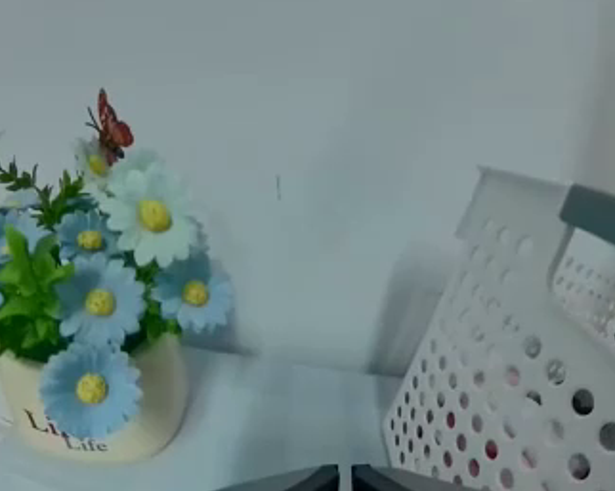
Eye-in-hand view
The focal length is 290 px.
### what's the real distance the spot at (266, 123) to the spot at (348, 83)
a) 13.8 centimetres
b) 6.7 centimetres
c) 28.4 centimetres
b)

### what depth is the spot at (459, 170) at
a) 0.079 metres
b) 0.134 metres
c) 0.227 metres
c)

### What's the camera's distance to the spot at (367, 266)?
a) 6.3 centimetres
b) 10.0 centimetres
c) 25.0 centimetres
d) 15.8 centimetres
c)

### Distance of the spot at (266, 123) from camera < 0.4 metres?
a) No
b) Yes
b)

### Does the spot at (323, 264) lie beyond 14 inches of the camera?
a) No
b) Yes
a)

